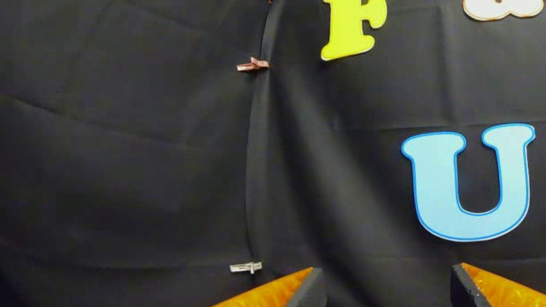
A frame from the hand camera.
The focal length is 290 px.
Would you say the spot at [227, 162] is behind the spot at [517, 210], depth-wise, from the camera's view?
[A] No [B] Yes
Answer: B
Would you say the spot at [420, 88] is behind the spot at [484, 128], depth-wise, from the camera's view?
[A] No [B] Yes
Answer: B
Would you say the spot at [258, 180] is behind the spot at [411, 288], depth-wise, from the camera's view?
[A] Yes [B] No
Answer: A
